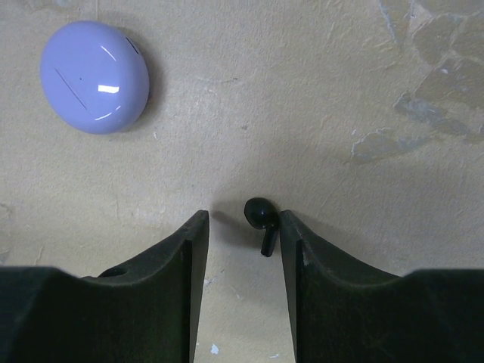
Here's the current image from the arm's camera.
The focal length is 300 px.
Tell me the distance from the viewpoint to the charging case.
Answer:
127 millimeters
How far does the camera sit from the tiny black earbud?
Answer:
148 millimeters
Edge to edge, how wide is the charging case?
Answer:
48 millimeters
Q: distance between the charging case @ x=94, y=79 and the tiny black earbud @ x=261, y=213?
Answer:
97 millimeters
